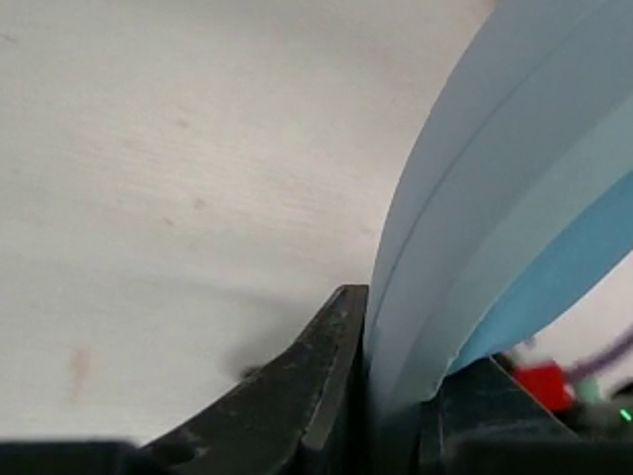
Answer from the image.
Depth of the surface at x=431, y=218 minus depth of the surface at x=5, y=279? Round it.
approx. -34 cm

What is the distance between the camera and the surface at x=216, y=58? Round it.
approx. 47 cm

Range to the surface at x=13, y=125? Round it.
approx. 43 cm

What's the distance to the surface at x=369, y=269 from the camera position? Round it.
approx. 50 cm

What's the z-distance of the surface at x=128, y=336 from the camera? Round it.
approx. 45 cm

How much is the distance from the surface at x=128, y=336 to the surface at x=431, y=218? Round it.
approx. 38 cm

